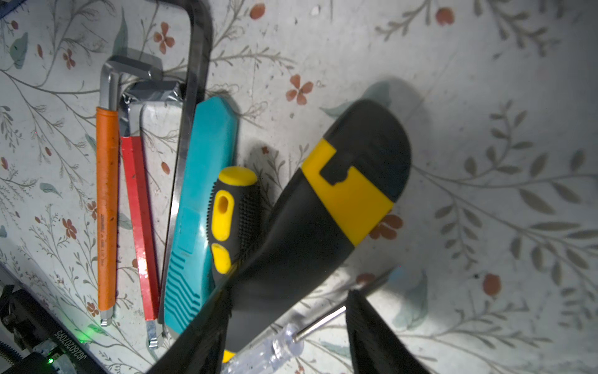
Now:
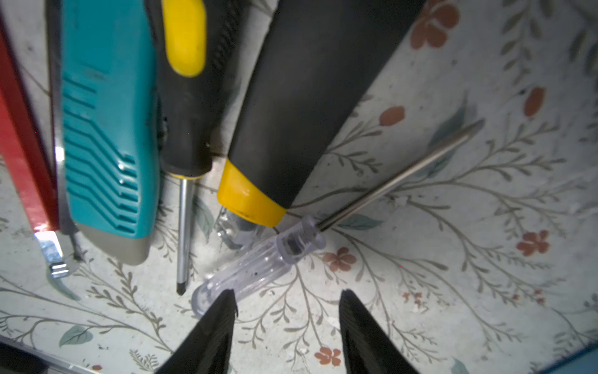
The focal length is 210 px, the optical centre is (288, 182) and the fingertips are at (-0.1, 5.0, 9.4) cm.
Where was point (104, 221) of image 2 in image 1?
[179, 326]
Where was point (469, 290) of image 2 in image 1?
out of view
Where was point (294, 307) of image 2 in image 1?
out of view
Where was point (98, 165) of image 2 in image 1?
[181, 297]
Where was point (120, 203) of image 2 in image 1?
[188, 319]
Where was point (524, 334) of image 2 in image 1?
out of view
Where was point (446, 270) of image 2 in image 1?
out of view
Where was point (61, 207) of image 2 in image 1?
[160, 309]
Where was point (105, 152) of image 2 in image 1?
[185, 291]
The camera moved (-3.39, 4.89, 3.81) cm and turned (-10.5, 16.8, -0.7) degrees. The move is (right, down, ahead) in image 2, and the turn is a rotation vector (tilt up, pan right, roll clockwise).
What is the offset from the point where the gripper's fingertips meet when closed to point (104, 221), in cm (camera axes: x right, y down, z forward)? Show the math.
Match in image 1: (179, 326)
Lens distortion: small, but non-square pixels can throw off triangulation
Depth by eye ≈ 8.7 cm
Right of the camera = (x − centre x) × depth ÷ focal length = (104 − 288) × 8.7 ÷ 210 = -7.6 cm
Down from the camera = (y − centre y) × depth ÷ focal length = (221 − 182) × 8.7 ÷ 210 = 1.6 cm
Offset = (right, down, depth) − fingertips = (-7.6, 1.6, 8.7) − (-0.1, 5.0, 9.4) = (-7.5, -3.4, -0.7) cm
Would closing now pinch that exact spot? no
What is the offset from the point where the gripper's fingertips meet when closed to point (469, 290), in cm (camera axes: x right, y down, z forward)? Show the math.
Match in image 1: out of view, so can't triangulate
Depth by eye ≈ 10.8 cm
Right of the camera ≈ 9.4 cm
Down from the camera ≈ 5.2 cm
Offset = (right, down, depth) − fingertips = (9.4, 5.2, 10.8) − (-0.1, 5.0, 9.4) = (9.5, 0.2, 1.4) cm
Would closing now pinch that exact spot? no
